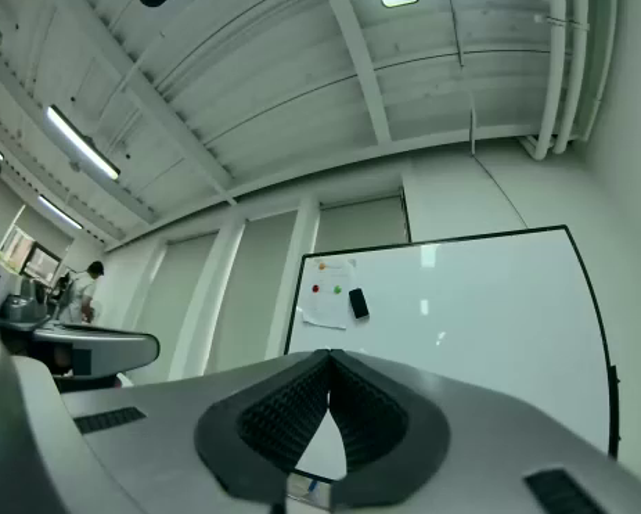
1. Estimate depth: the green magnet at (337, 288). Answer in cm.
85.9 centimeters
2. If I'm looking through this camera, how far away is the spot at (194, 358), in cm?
156.5 centimeters
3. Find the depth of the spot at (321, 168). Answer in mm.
1695 millimeters
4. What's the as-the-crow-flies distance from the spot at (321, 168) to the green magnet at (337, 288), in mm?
1222 millimeters
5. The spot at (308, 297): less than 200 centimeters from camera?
Yes
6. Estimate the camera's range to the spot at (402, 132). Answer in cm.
142.6 centimeters
